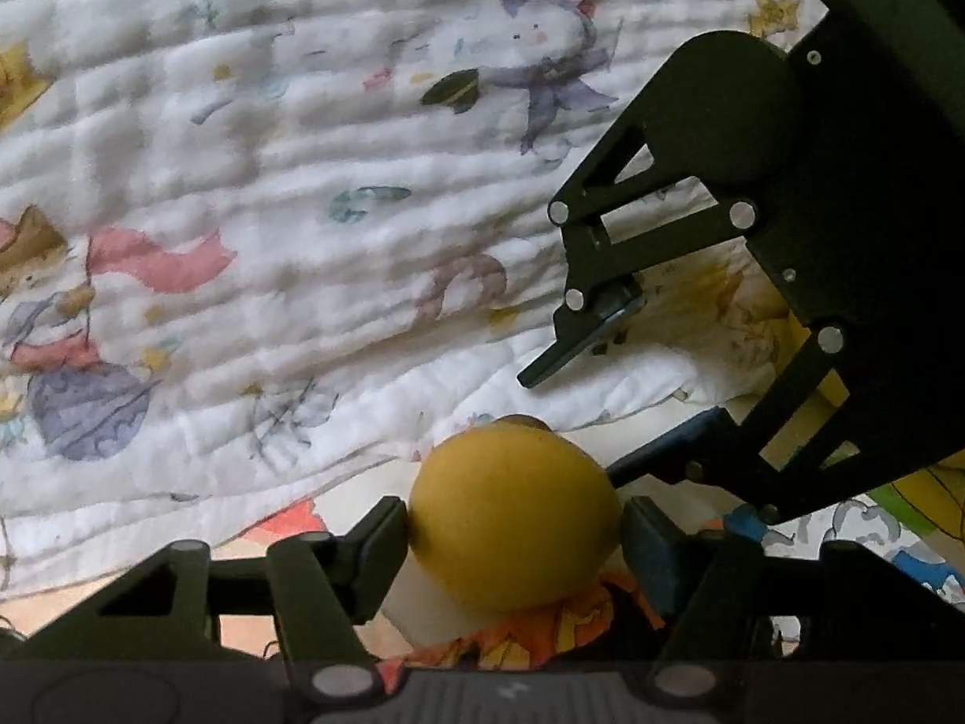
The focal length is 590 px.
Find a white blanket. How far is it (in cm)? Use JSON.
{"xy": [235, 111], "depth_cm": 12.5}
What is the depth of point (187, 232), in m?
0.134
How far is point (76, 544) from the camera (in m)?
0.138
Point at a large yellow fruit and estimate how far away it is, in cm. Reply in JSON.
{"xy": [516, 513], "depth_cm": 14.5}
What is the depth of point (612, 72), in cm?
18.2
